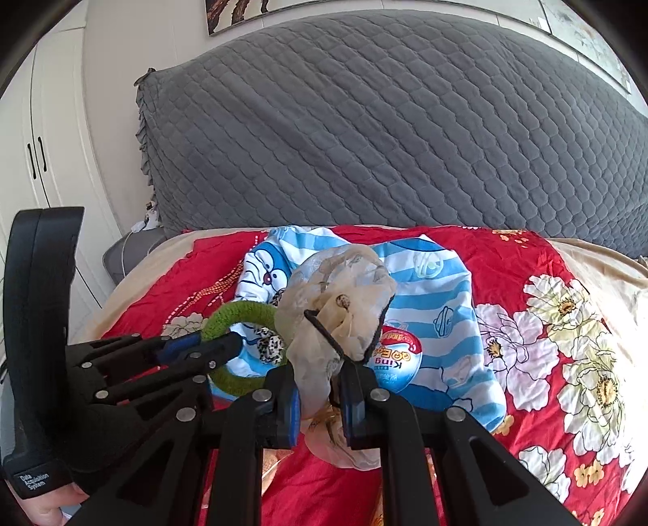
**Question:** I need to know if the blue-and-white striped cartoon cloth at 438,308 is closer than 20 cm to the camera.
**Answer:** No.

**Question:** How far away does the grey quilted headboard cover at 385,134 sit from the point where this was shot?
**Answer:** Approximately 45.5 cm.

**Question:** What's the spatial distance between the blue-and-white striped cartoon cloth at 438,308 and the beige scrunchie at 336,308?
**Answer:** Approximately 24.2 cm.

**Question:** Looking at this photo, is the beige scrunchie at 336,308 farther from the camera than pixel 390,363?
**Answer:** No.

